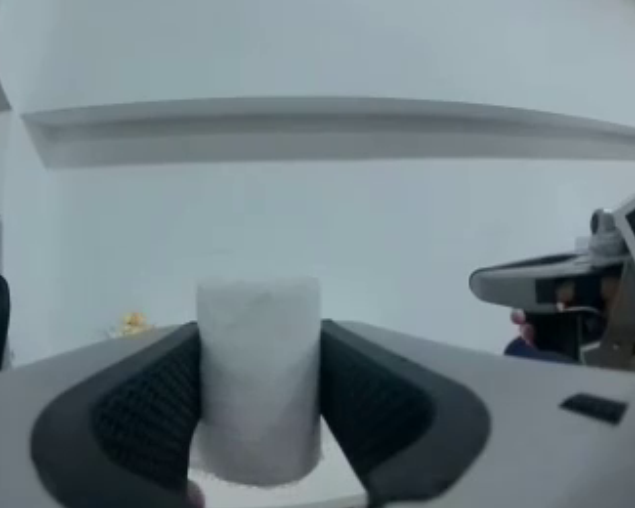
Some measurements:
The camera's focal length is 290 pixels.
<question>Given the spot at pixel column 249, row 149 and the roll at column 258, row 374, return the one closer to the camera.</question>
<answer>The roll at column 258, row 374 is closer.</answer>
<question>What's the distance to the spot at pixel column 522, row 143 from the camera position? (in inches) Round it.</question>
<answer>Roughly 46 inches from the viewpoint.</answer>
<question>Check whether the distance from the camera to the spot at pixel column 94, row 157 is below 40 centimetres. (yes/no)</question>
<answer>No</answer>
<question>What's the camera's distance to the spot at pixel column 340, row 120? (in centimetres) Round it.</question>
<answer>Looks like 93 centimetres.</answer>
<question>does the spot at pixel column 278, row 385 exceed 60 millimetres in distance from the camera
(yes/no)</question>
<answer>Yes</answer>
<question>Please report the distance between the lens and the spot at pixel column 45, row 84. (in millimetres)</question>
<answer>About 519 millimetres from the camera.</answer>
